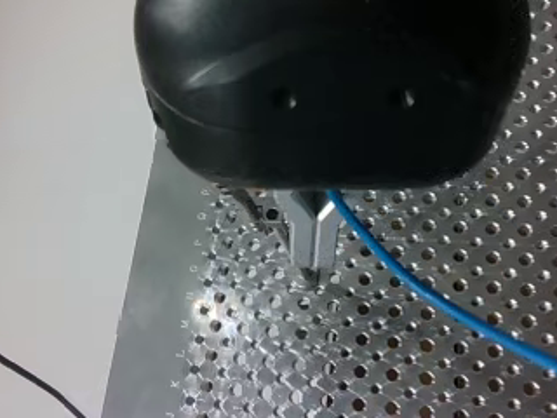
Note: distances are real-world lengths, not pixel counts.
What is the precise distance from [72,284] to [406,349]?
9.96 inches

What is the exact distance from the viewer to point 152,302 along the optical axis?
0.38 meters

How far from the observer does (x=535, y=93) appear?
379mm

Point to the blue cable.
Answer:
[436, 302]

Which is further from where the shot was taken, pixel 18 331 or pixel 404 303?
pixel 18 331

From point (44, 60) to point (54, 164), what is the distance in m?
0.11

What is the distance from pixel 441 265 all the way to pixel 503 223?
50 millimetres

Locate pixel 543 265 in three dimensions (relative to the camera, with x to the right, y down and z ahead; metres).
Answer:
(0.169, 0.036, 0.339)

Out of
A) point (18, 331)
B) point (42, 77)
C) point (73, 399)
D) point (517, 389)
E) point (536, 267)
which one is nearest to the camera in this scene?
point (517, 389)

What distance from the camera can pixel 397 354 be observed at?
0.34m

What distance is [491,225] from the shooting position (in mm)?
355

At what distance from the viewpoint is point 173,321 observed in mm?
373

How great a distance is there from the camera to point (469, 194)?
1.193ft

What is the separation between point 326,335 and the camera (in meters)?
0.35

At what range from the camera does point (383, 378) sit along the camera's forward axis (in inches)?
13.12

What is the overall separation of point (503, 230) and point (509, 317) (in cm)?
5.7

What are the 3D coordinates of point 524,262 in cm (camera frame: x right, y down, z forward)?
(16.0, 3.5, 34.6)
